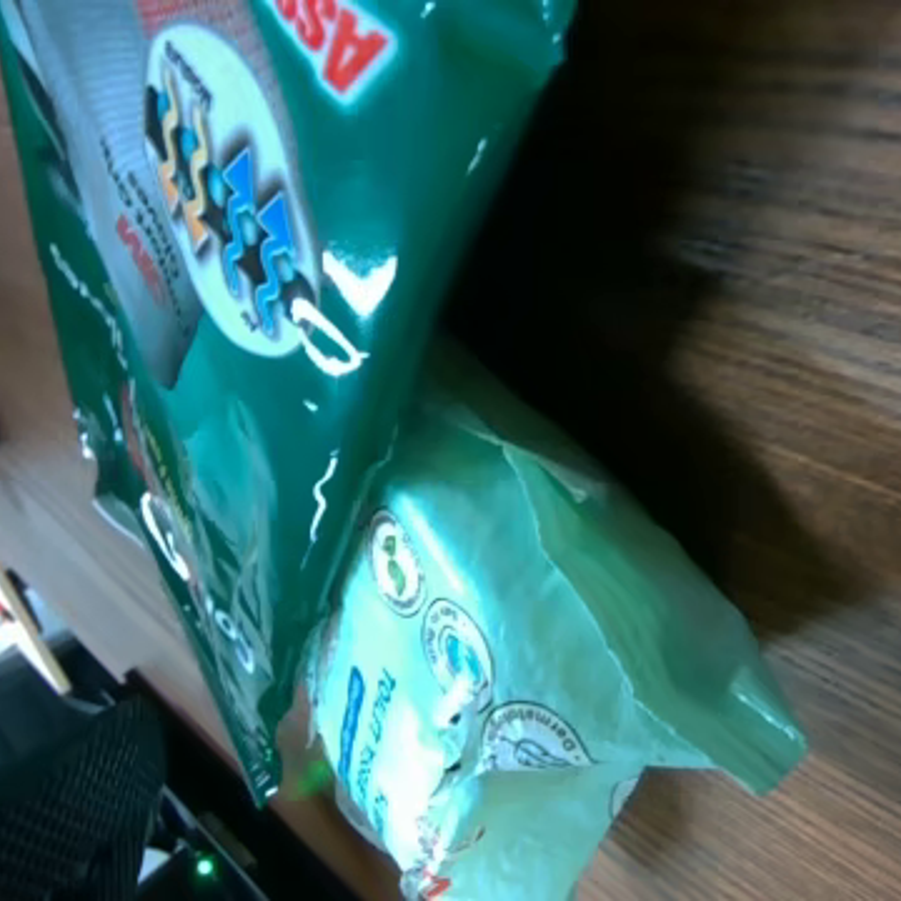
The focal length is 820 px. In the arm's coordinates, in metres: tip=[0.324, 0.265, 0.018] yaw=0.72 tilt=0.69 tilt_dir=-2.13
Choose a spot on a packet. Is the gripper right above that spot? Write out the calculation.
Packet: at (539, 664)
Where the gripper would land: (549, 745)
Offset right in the image ≈ -0.002 m
Offset up in the image ≈ 0.013 m
Image right, in the arm's axes = (cos(yaw), sin(yaw)) = (cos(0.72), sin(0.72)) = (0.752, 0.659)
Image up, in the arm's axes = (-sin(yaw), cos(yaw)) = (-0.659, 0.752)
Move = offset right × image right + offset up × image up = -0.002 × (0.752, 0.659) + 0.013 × (-0.659, 0.752) = (-0.010, 0.008) m
New position = tip + move = (0.324, 0.265) + (-0.010, 0.008) = (0.314, 0.273) m
Distance to move = √((-0.010)² + 0.008²) = 0.013 m
Lined up (within 0.02 m)? 0.013 < 0.02, so yes
